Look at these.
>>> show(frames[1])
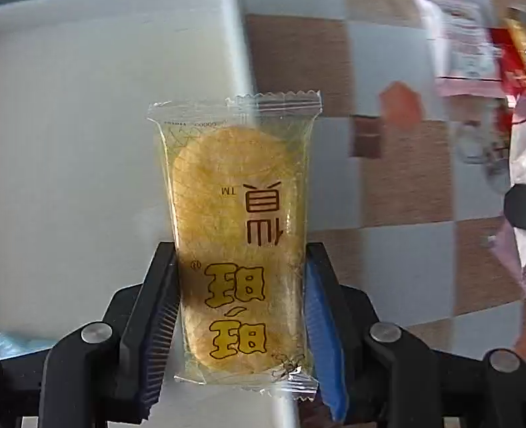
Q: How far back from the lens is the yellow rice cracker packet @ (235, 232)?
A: Somewhere near 11.1 cm.
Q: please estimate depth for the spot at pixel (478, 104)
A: It's roughly 24.6 cm from the lens.
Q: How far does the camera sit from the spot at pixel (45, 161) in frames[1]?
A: About 19.6 cm from the camera.
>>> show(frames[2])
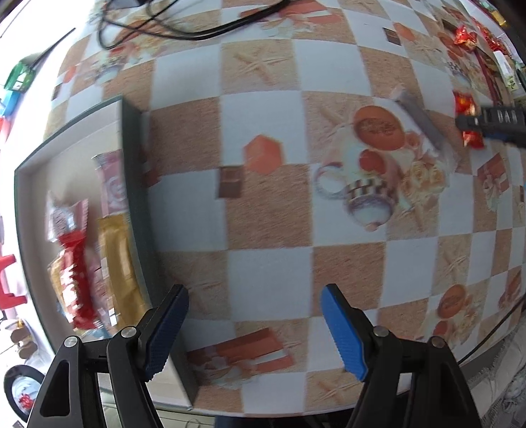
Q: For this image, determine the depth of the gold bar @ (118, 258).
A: That's 13.5 cm.
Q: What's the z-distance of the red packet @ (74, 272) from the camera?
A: Looks like 13.1 cm.
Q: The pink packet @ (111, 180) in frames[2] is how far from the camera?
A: Approximately 14.7 cm.
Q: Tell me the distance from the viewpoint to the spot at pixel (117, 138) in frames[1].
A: Somewhere near 20.3 cm.
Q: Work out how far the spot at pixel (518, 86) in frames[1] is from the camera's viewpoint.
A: About 23.3 cm from the camera.
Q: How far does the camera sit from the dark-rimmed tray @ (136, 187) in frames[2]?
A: Somewhere near 14.9 cm.
